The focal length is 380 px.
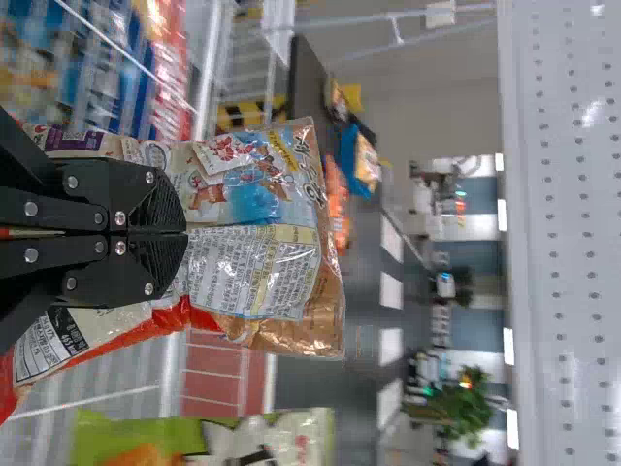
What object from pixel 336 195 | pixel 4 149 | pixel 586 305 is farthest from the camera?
pixel 336 195

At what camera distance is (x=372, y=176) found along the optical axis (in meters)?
1.625

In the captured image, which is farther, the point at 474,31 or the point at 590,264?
the point at 474,31

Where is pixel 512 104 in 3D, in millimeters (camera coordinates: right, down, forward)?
(178, -114, 341)

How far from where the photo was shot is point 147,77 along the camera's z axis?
43.3 cm

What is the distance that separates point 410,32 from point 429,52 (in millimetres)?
112

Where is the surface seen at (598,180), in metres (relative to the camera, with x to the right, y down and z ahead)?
(0.228, -0.041, 0.304)

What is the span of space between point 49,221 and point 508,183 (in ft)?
1.086

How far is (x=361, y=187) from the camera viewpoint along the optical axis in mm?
1626

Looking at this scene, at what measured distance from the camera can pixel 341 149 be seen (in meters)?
1.569

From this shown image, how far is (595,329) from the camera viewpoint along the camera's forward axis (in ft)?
0.927

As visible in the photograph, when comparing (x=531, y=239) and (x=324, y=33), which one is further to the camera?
(x=324, y=33)

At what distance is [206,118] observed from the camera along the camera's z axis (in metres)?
0.507

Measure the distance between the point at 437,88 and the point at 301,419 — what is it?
165.7 cm

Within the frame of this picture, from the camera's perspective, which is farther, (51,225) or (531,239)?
(531,239)

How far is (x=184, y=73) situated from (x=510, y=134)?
377 mm

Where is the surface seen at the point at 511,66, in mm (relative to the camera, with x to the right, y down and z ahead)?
(181, -152, 349)

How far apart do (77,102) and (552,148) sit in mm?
460

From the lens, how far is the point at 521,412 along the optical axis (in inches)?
11.25

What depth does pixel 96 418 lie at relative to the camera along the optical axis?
32.2 centimetres

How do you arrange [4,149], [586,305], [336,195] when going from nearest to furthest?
[4,149], [586,305], [336,195]

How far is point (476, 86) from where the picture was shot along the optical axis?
5.388ft

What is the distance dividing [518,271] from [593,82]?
17.5cm
